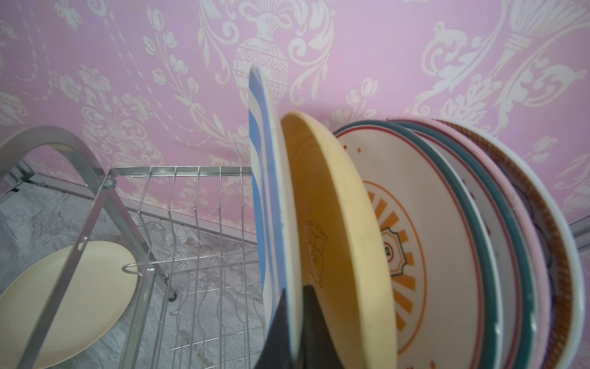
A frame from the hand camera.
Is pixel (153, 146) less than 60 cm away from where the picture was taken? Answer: Yes
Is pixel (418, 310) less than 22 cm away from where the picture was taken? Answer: Yes
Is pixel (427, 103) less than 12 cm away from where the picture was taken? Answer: No
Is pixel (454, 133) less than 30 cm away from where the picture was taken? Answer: Yes
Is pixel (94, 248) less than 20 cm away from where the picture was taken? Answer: No
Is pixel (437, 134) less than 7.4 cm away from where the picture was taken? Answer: No
